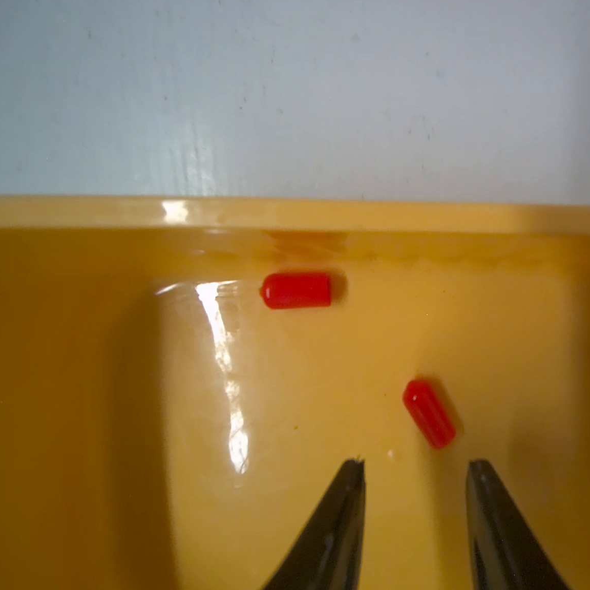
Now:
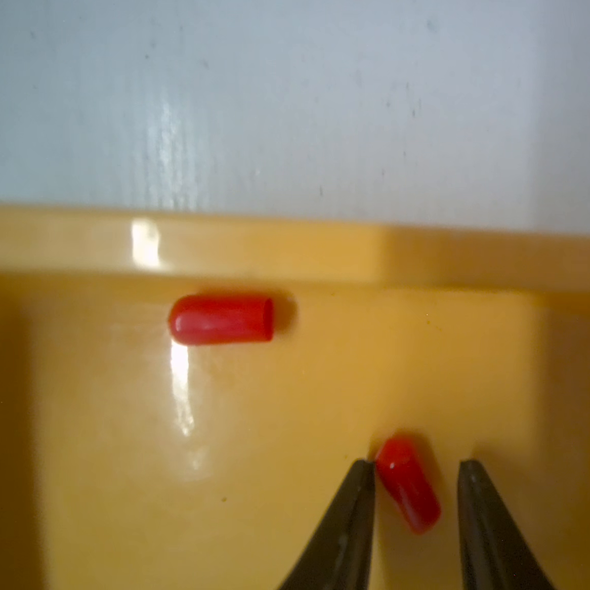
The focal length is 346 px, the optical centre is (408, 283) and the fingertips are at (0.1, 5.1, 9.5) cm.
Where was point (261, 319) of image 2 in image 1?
[323, 289]
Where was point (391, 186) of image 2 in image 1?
[413, 190]
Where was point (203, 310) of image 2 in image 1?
[283, 283]
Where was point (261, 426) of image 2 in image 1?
[322, 373]
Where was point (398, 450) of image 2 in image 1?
[419, 387]
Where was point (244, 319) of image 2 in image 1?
[310, 289]
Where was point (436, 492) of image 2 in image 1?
[451, 421]
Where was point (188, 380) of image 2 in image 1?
[270, 338]
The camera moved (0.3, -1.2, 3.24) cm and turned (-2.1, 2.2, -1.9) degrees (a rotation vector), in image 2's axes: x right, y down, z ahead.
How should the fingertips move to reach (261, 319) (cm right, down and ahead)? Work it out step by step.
In image 1: (323, 289)
Lens distortion: small
With the camera's turn undone = (323, 289) rotated by (2.1, -2.2, 1.9) degrees = (309, 273)
Disparity in x = 309 - 261 = 48 px
Pixels from centre = 309 - 408 = -99 px
Depth = (focal length * move right - pixels from centre * move ahead) / disparity = (346 * 0.3 - (-99) * 3.24) / 48 = (103.8 - (-320.76)) / 48 = 424.56 / 48 = 8.8 cm
Right of the camera = (x - centre x) * depth / focal length = (261 - 408) * 8.8 / 346 = -3.7 cm
Down from the camera = (y - centre y) * depth / focal length = (319 - 283) * 8.8 / 346 = 0.9 cm
Offset = (right, down, depth) - fingertips = (-3.7, 0.9, 8.8) - (0.1, 5.1, 9.5) = (-3.8, -4.2, -0.7) cm
Between the fingers? no
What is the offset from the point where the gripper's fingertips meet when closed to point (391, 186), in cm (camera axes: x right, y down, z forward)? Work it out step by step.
In image 1: (413, 190)
Lens distortion: small
With the camera's turn undone = (413, 190) rotated by (2.1, -2.2, 1.9) degrees = (403, 176)
Disparity in x = 403 - 391 = 12 px
Pixels from centre = 403 - 408 = -5 px
Depth = (focal length * move right - pixels from centre * move ahead) / disparity = (346 * 0.3 - (-5) * 3.24) / 12 = (103.8 - (-16.2)) / 12 = 120 / 12 = 10.0 cm
Right of the camera: about -0.5 cm
Down from the camera: about -2.6 cm
Offset = (right, down, depth) - fingertips = (-0.5, -2.6, 10.0) - (0.1, 5.1, 9.5) = (-0.6, -7.7, 0.5) cm
Between the fingers? no
